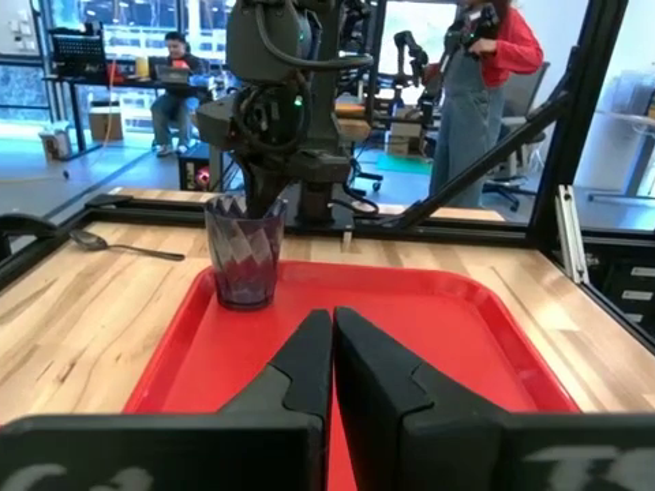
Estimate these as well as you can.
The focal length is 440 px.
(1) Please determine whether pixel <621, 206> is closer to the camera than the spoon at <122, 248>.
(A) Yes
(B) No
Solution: B
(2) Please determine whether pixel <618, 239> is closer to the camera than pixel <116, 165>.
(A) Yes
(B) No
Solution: A
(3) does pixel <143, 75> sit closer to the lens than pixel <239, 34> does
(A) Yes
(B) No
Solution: B
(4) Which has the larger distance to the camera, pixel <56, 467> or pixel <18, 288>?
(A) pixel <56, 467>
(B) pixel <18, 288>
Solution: B
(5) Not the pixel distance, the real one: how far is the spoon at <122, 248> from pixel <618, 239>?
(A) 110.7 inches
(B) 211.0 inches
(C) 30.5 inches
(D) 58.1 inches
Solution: C
